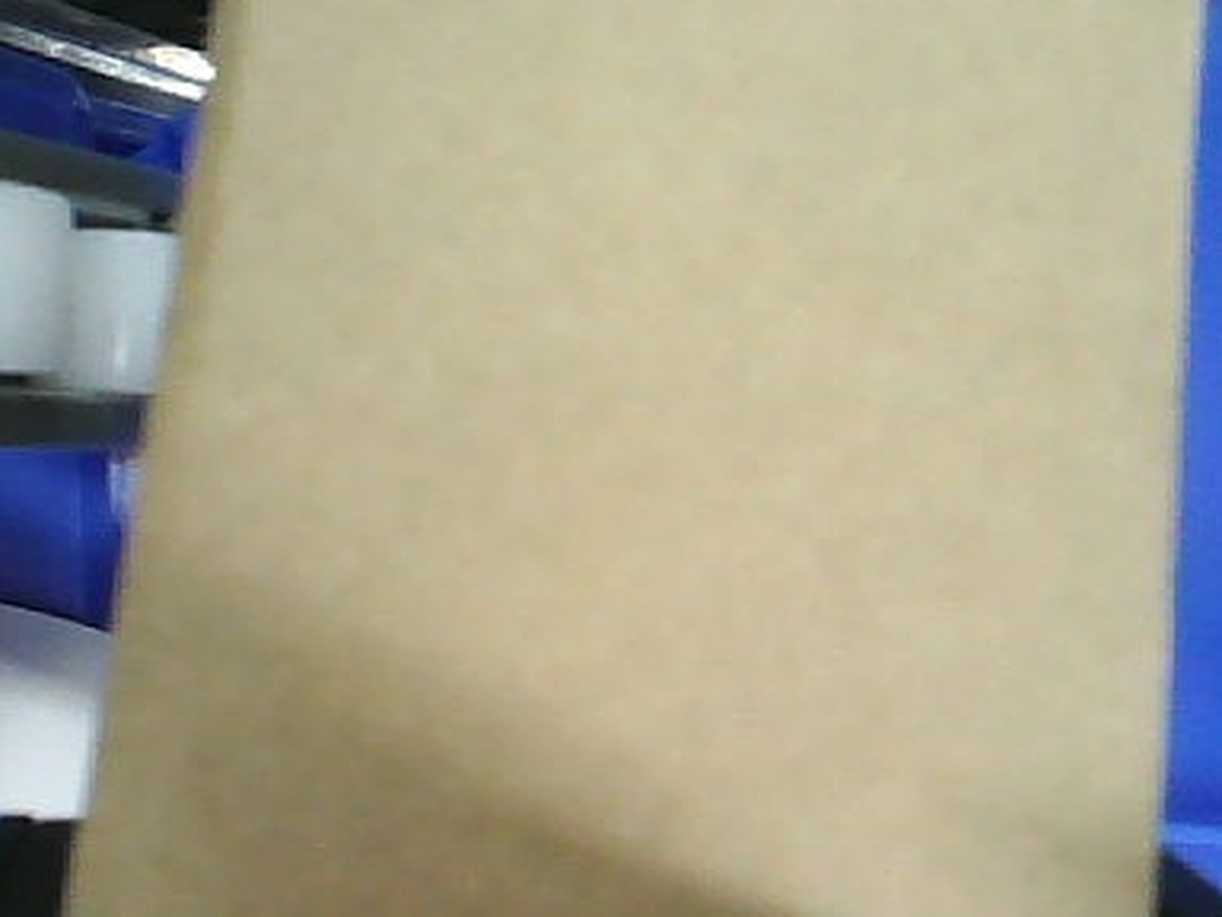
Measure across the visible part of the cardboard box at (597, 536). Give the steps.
Physical size: about 5.2 cm
Opposite edges: (139, 512), (1171, 568)
Size in the image = sqrt((1171 - 139)^2 + (568 - 512)^2) = 1034 px
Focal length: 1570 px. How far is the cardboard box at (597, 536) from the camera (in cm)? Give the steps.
Distance = focal length * physical size / size in the image = 1570 * 5.2 / 1034 = 7.9 cm
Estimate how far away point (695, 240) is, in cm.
8.1
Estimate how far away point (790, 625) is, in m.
0.079
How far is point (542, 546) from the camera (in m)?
0.081
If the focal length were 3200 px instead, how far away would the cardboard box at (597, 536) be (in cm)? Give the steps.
Distance = focal length * physical size / size in the image = 3200 * 5.2 / 1034 = 16.1 cm
